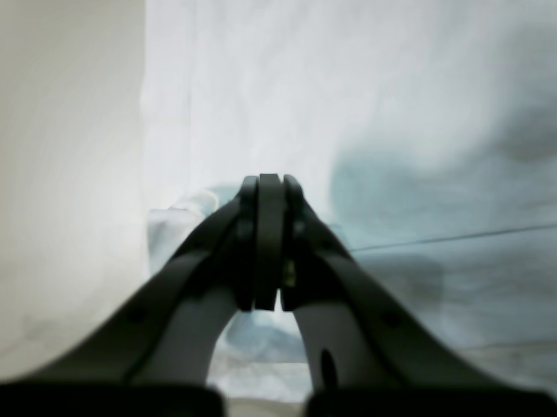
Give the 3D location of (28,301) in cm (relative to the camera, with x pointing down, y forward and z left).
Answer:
(6.0, 19.6, 16.0)

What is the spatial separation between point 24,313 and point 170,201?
0.12m

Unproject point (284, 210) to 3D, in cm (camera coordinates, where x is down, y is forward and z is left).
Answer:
(0.1, 10.1, -0.2)

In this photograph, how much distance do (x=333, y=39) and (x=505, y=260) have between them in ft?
0.49

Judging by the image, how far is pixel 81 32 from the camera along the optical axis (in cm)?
17.7

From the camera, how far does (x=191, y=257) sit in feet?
0.26

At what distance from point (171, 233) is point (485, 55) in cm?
19.3

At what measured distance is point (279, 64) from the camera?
6.69 inches

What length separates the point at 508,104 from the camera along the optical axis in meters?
0.16

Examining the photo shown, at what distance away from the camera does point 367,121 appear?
0.17 meters

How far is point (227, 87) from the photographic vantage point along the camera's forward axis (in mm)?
173

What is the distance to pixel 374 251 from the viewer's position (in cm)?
17.6

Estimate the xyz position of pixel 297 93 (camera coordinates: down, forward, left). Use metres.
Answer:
(-0.062, 0.171, -0.010)

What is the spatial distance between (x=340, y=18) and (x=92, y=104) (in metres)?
0.15

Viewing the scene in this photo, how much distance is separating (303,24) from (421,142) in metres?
0.09

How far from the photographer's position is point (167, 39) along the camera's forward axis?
0.568 feet

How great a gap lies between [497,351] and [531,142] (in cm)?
11.5

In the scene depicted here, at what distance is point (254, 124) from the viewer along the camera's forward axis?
0.571 feet
